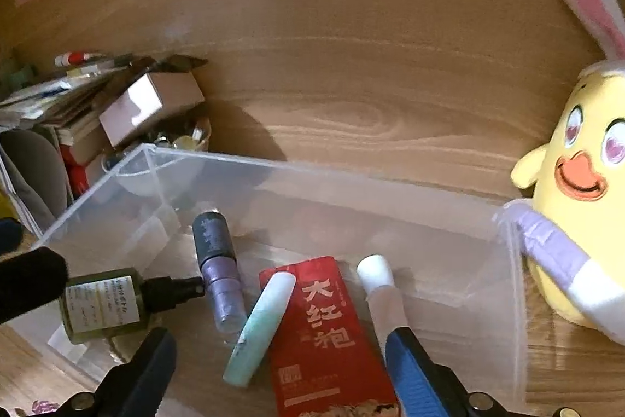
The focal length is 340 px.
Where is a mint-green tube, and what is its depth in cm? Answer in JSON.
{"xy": [261, 328], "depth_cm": 18.8}
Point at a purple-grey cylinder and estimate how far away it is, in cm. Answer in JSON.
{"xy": [217, 267], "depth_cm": 21.1}
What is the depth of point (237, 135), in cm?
32.4
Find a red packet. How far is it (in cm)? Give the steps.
Location: (329, 355)
Endpoints: (269, 367), (372, 343)
Apparent span = √((372 − 269)² + (367 − 343)²) = 106 px
Real span ≈ 5.6 cm
Distance = focal length × real span ÷ apparent span = 340 × 5.6 ÷ 106 = 18.0 cm
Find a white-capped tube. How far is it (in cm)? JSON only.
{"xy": [381, 289], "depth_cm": 19.5}
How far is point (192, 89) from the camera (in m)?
0.28
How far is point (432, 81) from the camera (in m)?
0.23
